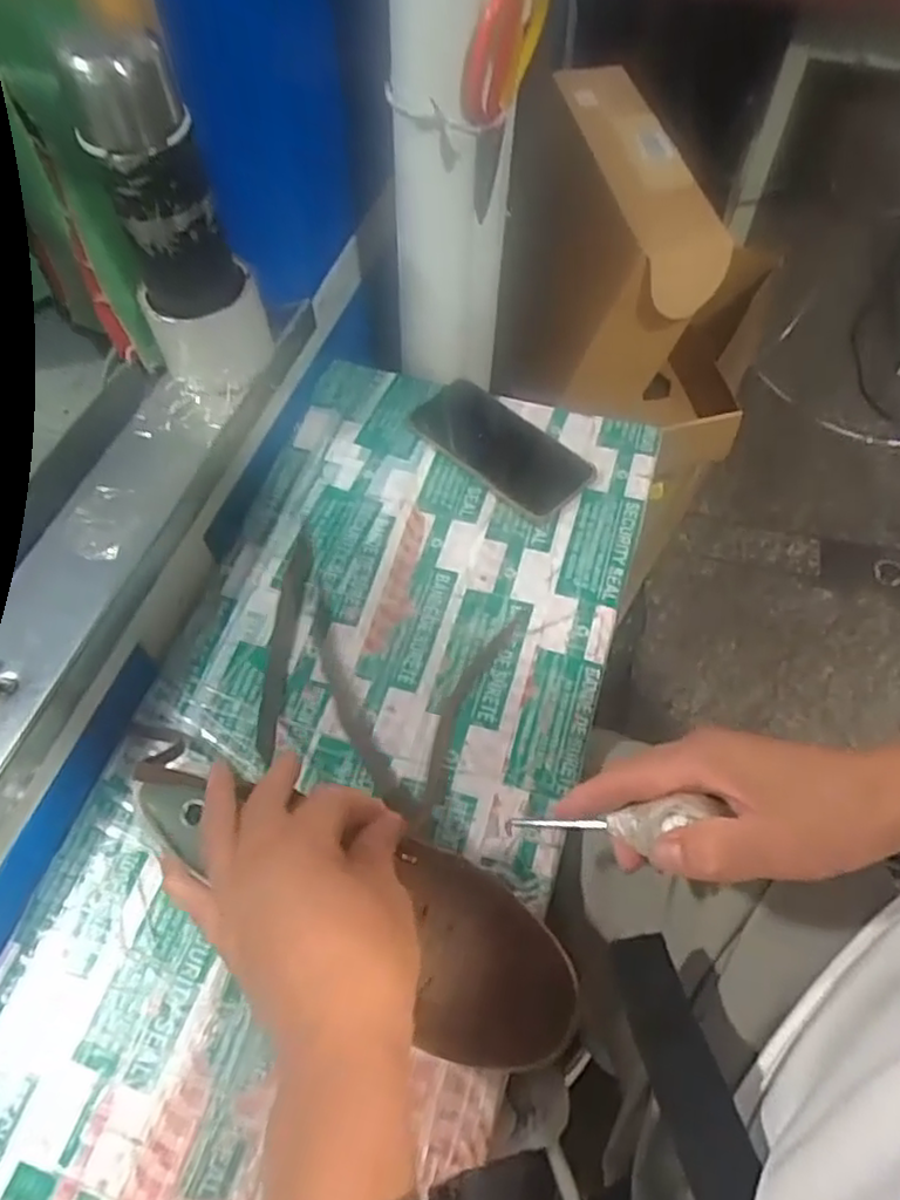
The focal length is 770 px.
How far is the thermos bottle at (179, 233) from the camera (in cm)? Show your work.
Endpoints: (94, 30), (235, 388)
Actual span ~ 26.8 cm
Span in the image = sqrt((235 - 94)**2 + (388 - 30)**2) = 385 px
Distance = focal length * actual span / span in the image = 770 * 26.8 / 385 = 53.6 cm
